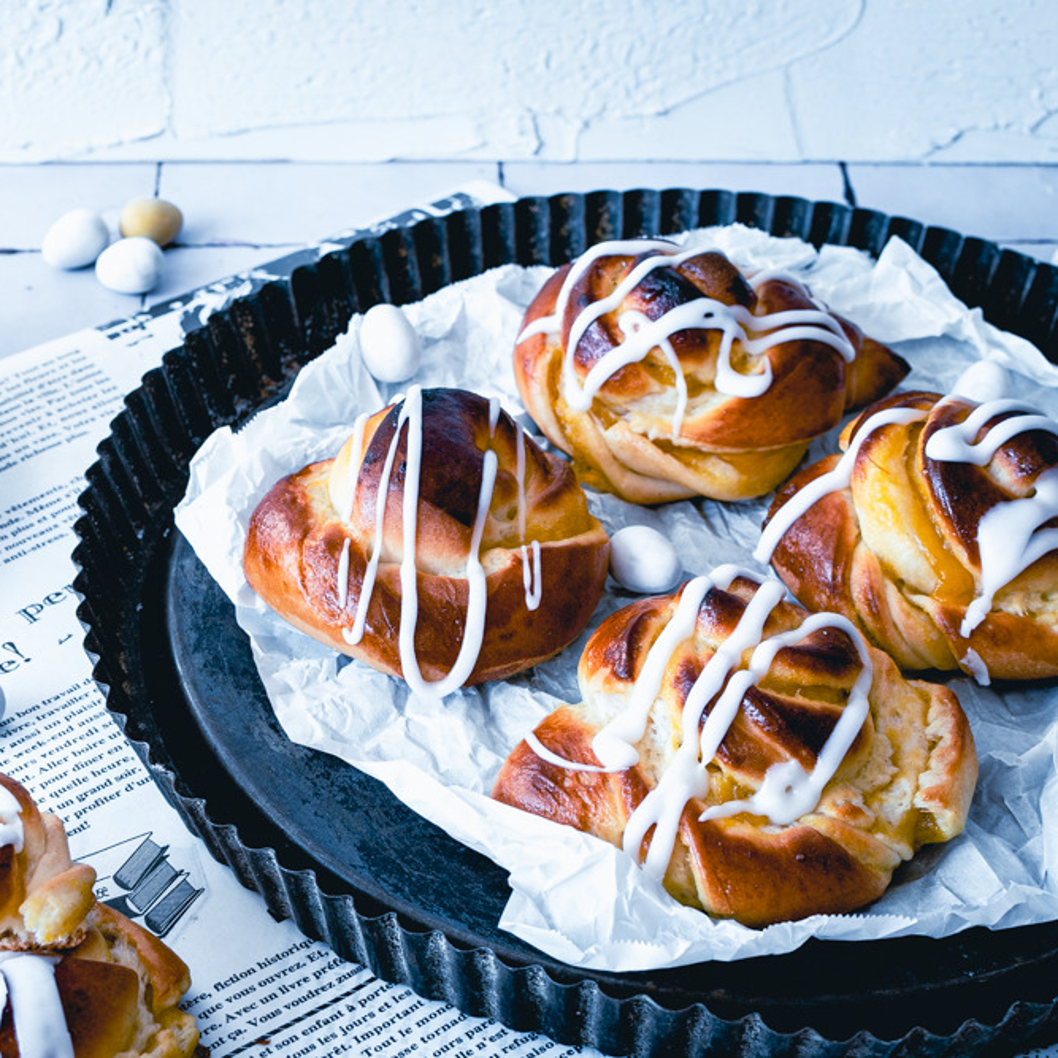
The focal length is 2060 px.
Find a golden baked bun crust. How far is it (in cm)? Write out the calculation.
Location: (749, 757)
Edge pixels: (540, 724), (968, 790)
Size in the image = √((968 - 540)² + (790 - 724)²) = 433 px
Actual size ≈ 9.7 cm
Distance = focal length · actual size / size in the image = 2060 · 9.7 / 433 = 46.1 cm
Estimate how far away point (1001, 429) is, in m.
0.495
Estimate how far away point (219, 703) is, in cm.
50.6
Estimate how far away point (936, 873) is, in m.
0.458
